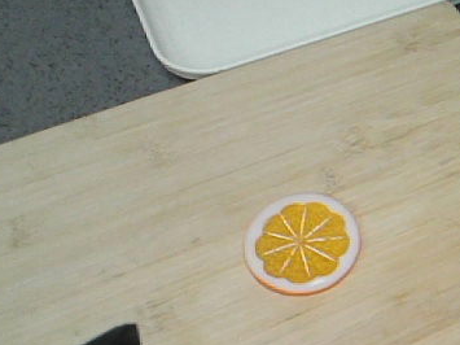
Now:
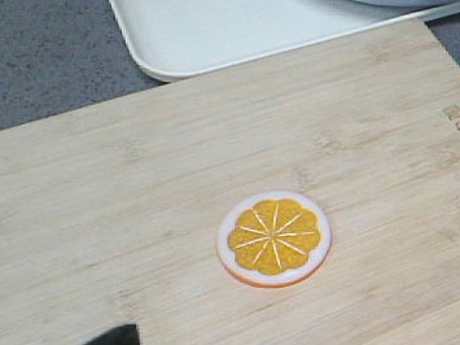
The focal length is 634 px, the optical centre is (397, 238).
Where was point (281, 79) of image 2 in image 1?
[306, 73]
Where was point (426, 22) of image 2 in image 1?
[457, 5]
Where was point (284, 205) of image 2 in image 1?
[312, 209]
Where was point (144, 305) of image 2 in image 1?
[173, 315]
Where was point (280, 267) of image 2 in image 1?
[309, 274]
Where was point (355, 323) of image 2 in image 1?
[386, 331]
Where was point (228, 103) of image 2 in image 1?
[253, 100]
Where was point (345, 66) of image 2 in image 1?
[371, 57]
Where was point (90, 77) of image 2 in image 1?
[113, 75]
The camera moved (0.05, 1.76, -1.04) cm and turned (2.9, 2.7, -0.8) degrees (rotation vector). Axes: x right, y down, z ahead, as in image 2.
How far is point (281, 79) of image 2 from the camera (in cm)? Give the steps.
Same point in image 1: (306, 73)
Lens distortion: small
Without the rotation = (306, 73) rotated by (-2.9, -2.7, 0.8) degrees = (279, 104)
Disparity in y = 104 - 79 = 25 px
Pixels from centre = 104 - 238 = -134 px
Depth = (focal length * move down - pixels from centre * move ahead) / disparity = (634 * 1.76 - (-134) * (-1.04)) / 25 = (1115.84 - 139.36) / 25 = 976.48 / 25 = 39.1 cm
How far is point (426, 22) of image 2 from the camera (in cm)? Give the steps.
Same point in image 1: (457, 5)
Lens distortion: small
Without the rotation = (457, 5) rotated by (-2.9, -2.7, 0.8) degrees = (429, 42)
Disparity in y = 42 - 22 = 20 px
Pixels from centre = 42 - 238 = -196 px
Depth = (focal length * move down - pixels from centre * move ahead) / disparity = (634 * 1.76 - (-196) * (-1.04)) / 20 = (1115.84 - 203.84) / 20 = 912 / 20 = 45.6 cm
